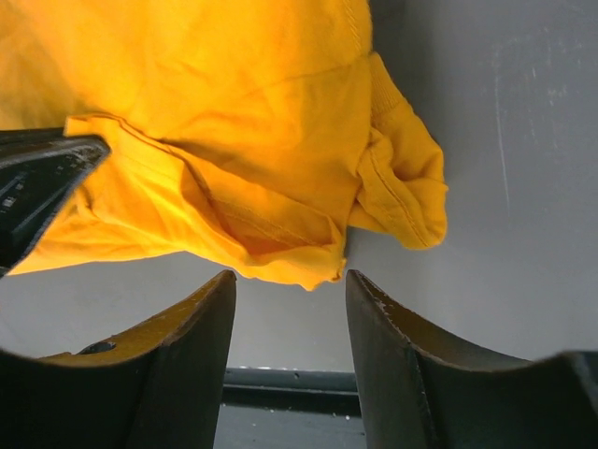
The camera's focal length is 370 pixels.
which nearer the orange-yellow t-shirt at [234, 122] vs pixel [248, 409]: the orange-yellow t-shirt at [234, 122]
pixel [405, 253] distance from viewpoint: 175 mm
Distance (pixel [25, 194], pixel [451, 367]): 202 mm
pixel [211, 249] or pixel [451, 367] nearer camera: pixel [451, 367]
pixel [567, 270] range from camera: 152 mm
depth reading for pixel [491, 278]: 166 mm
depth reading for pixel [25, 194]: 176 mm
